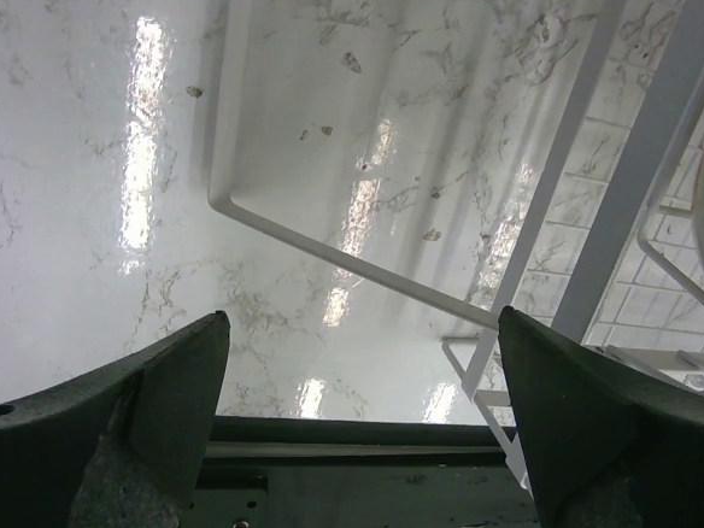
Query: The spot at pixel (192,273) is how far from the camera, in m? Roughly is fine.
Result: It's about 0.25 meters away.
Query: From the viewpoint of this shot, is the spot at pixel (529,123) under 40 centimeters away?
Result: yes
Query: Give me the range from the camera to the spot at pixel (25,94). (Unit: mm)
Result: It's roughly 203 millimeters from the lens.
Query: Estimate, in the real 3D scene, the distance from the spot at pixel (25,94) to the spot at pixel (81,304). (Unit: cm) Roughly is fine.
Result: Roughly 10 centimeters.
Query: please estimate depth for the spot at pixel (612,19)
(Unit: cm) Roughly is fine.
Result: About 24 centimeters.
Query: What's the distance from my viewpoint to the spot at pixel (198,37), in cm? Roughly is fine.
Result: The depth is 21 centimeters.
